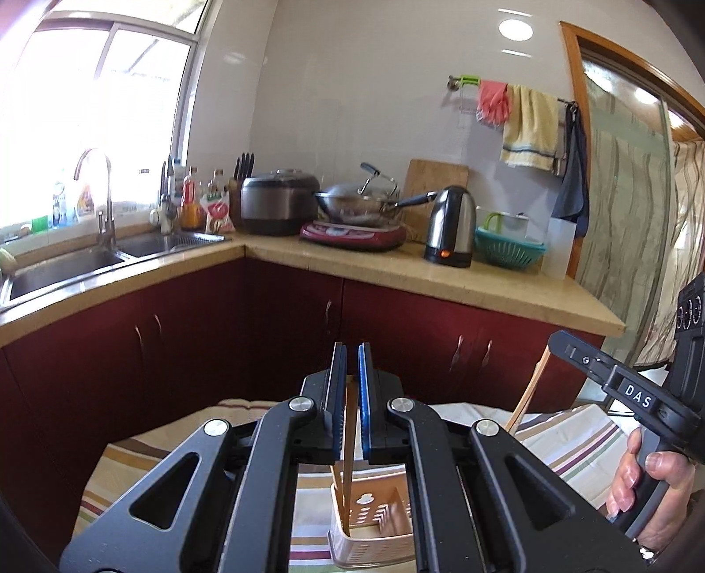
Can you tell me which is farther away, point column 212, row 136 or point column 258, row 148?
Point column 258, row 148 is more distant.
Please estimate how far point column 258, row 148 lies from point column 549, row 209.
Best guess: 152.9 cm.
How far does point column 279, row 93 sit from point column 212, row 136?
They're about 45.7 cm apart.
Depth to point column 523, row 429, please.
40.1 cm, roughly.
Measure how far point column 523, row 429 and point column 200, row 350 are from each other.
84.7 cm or so.
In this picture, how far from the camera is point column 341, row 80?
About 107.7 cm from the camera.
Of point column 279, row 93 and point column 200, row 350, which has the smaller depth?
It looks like point column 200, row 350 is nearer.
